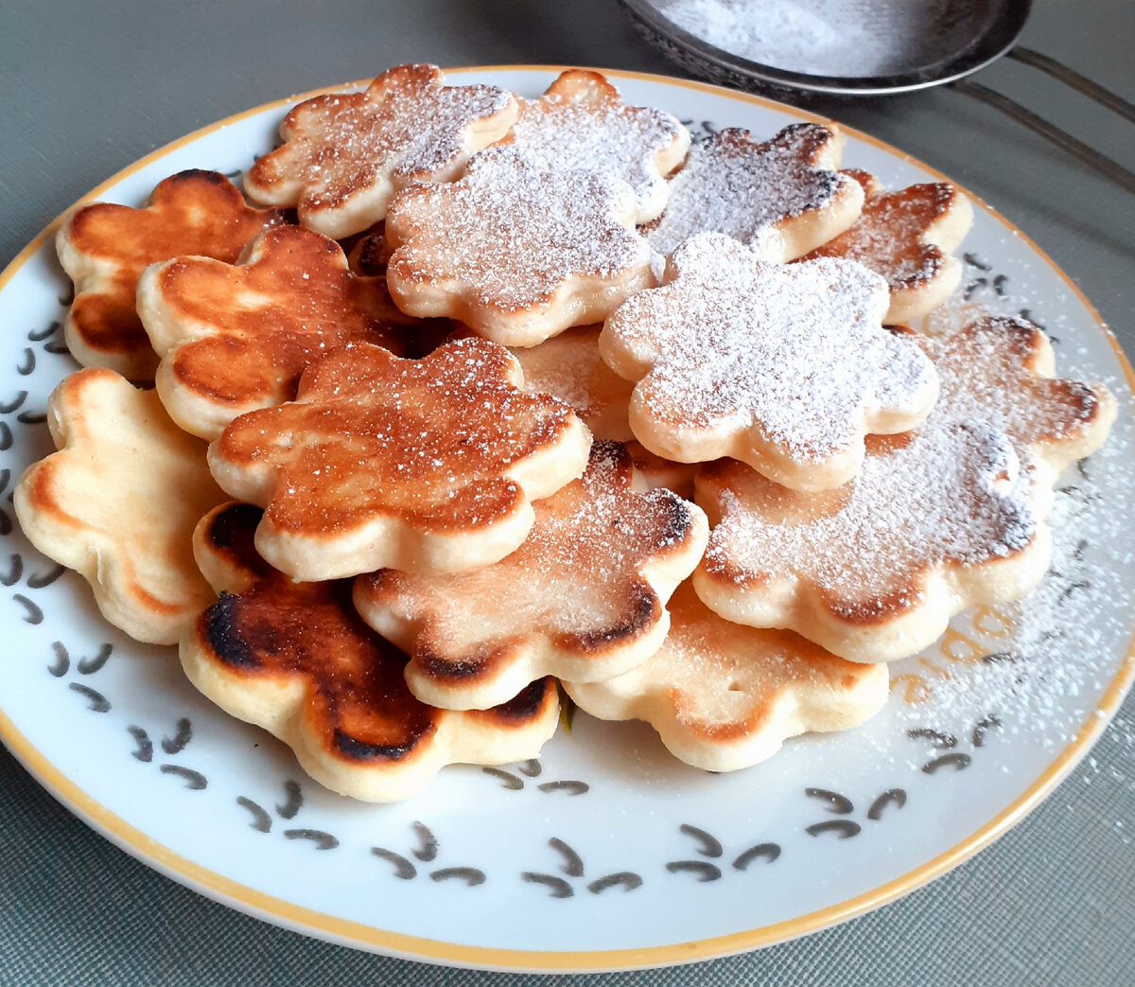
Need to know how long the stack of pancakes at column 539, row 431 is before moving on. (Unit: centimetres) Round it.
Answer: 23 cm.
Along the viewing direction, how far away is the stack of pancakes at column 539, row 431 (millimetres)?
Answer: 345 mm.
